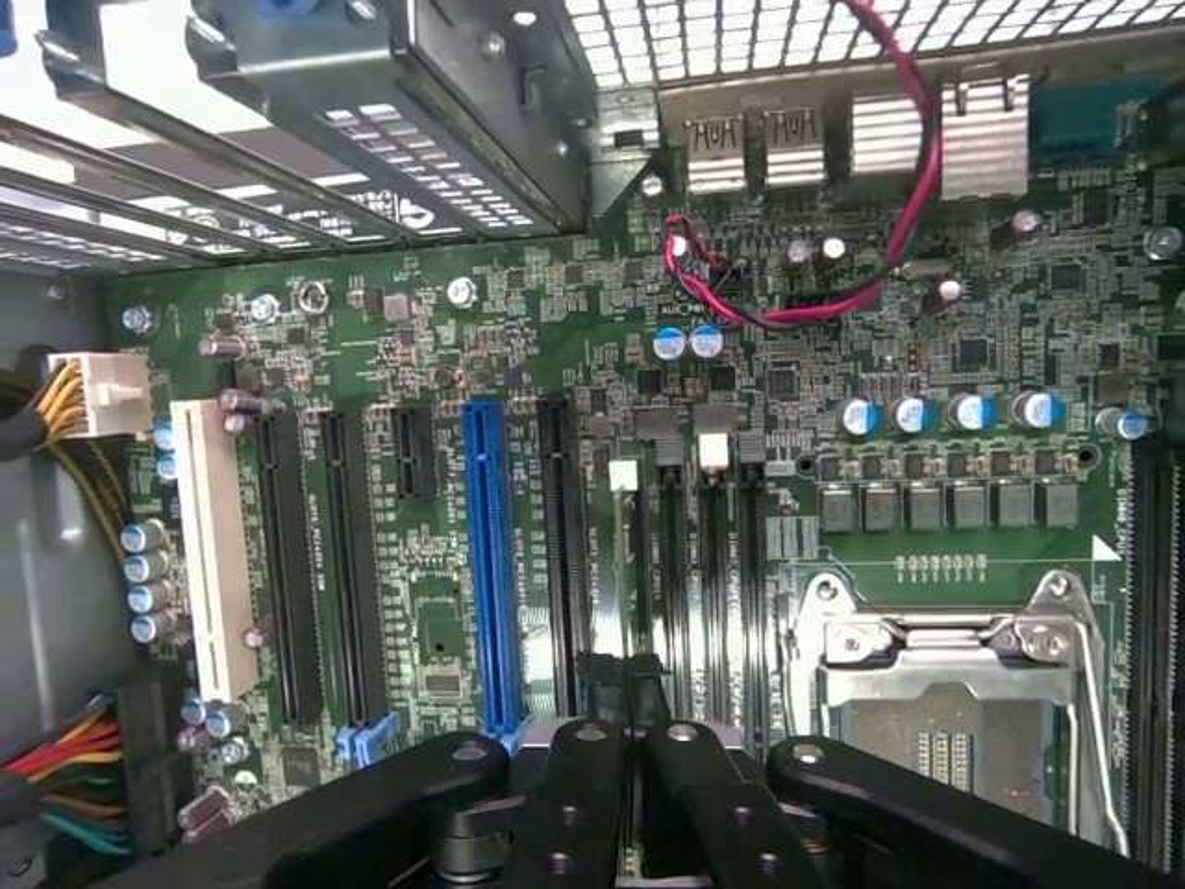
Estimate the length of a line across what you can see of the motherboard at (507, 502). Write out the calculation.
True size ≈ 27.5 cm
Edges: (136, 502), (1132, 502)
Apparent size = 1132 - 136 = 996 px
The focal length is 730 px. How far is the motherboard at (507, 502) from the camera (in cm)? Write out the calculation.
Depth = focal length * true size / apparent size = 730 * 27.5 / 996 = 20.2 cm
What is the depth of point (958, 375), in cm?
18.0
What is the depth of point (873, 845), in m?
0.090
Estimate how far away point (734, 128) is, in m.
0.165
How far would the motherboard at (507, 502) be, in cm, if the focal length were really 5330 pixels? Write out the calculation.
Depth = focal length * true size / apparent size = 5330 * 27.5 / 996 = 147.2 cm
